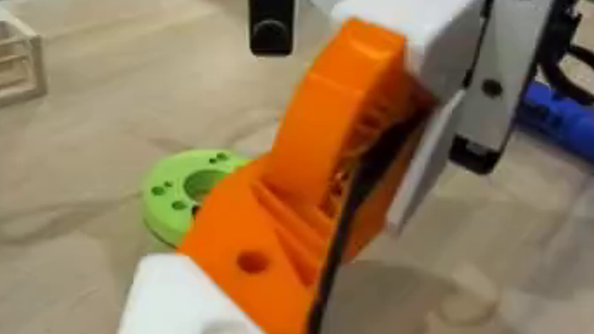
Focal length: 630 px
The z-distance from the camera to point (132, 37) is 60.6cm.
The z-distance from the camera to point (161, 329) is 10.8cm.
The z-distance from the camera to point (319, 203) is 15.1cm.
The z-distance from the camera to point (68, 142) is 46.1cm.
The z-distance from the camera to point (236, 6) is 70.1cm.
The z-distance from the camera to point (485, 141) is 24.4cm.
